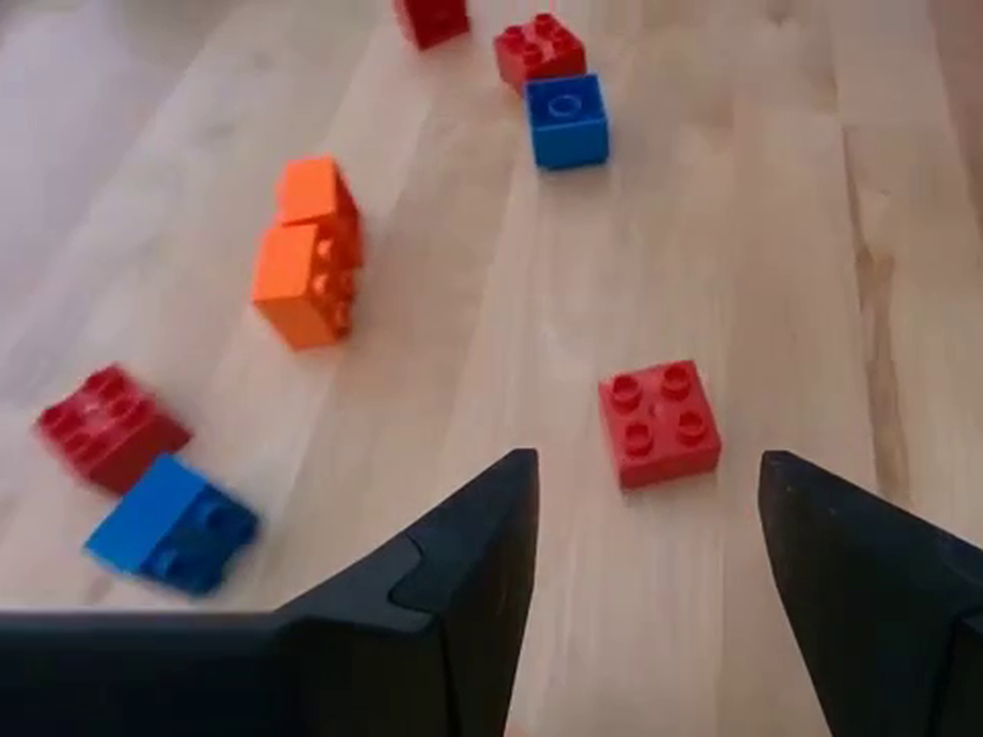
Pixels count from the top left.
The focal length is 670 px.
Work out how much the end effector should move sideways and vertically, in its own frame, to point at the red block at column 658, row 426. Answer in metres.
Move the gripper 0.011 metres to the right and 0.028 metres down.
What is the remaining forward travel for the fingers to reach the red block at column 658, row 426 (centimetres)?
Looks like 8.9 centimetres.
